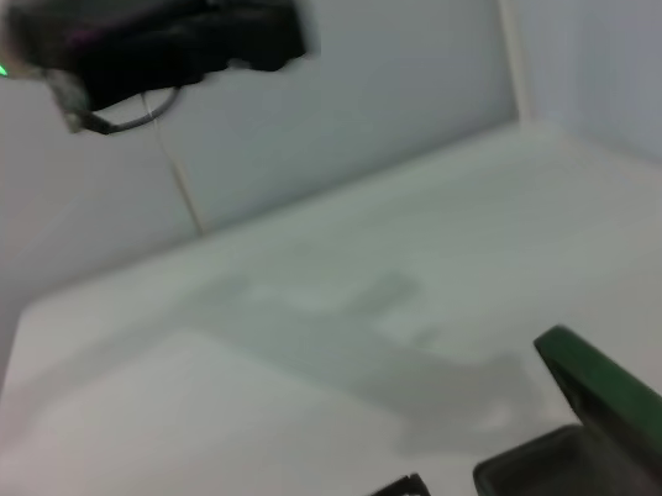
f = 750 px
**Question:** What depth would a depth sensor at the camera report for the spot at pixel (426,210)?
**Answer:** About 76.1 centimeters.

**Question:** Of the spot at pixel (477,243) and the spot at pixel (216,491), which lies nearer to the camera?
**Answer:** The spot at pixel (216,491).

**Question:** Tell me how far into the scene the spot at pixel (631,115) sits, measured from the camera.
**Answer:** About 70.5 centimeters.

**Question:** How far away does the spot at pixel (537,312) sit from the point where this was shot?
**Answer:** About 53.3 centimeters.

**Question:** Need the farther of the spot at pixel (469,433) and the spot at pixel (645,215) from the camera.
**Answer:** The spot at pixel (645,215).

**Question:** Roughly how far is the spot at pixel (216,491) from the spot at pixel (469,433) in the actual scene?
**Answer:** About 15.3 centimeters.

